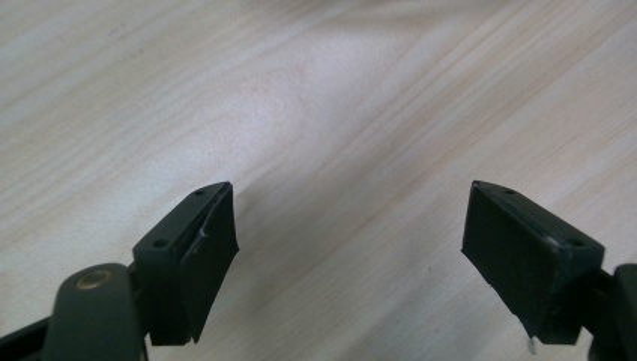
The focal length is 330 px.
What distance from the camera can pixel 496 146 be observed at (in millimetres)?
135

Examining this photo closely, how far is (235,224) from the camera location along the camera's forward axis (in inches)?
4.32

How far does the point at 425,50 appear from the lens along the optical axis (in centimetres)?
13.1

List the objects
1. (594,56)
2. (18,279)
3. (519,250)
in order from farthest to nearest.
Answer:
(594,56), (18,279), (519,250)

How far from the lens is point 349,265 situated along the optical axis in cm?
12.7

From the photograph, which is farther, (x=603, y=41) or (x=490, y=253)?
(x=603, y=41)

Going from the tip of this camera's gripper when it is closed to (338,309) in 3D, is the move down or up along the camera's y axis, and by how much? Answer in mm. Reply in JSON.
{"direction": "down", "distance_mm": 42}

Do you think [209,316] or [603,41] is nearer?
[209,316]

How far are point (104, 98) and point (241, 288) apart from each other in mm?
84

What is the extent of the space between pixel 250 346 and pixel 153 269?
0.073 meters

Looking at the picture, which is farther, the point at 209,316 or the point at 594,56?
the point at 594,56

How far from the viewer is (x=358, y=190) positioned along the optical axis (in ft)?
0.417

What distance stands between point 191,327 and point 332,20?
11.4 cm

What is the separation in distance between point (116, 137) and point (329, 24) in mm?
89

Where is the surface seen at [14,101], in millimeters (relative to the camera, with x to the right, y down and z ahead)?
(-104, -27, 111)

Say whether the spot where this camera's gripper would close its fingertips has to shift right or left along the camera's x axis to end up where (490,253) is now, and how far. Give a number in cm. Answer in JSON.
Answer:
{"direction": "right", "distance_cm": 3.6}

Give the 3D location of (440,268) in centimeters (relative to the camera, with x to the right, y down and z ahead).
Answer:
(5.0, 3.6, 13.2)

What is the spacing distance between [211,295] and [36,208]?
3.17 inches

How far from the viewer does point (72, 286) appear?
0.059 m

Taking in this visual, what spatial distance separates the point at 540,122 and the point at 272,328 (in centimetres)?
13.9

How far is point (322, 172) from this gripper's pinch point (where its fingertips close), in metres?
0.018

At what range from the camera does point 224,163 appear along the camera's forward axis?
0.120 meters

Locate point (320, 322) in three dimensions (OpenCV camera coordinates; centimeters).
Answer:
(0.1, 5.4, 12.5)

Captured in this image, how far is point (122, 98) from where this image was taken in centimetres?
11.5

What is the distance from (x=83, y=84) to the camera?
114mm

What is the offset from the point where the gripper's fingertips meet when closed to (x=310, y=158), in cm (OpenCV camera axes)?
(-1.3, -1.6, 1.1)

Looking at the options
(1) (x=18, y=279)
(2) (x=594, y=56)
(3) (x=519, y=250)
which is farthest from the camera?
(2) (x=594, y=56)
